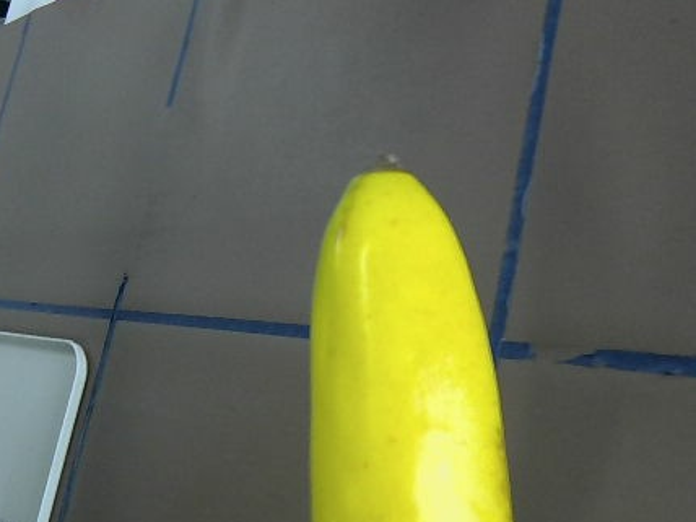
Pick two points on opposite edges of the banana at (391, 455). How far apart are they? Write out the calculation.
Physical size: about 3.8 cm
Endpoints: (310, 458), (502, 451)
Apparent size = sqrt((502 - 310)^2 + (458 - 451)^2) = 192 px
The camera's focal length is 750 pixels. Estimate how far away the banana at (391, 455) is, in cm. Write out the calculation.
Depth = focal length * physical size / apparent size = 750 * 3.8 / 192 = 14.8 cm
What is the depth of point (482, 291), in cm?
44.2
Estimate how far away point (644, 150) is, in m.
0.397
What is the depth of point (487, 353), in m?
0.156
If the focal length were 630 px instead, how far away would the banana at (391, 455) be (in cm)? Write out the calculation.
Depth = focal length * physical size / apparent size = 630 * 3.8 / 192 = 12.5 cm
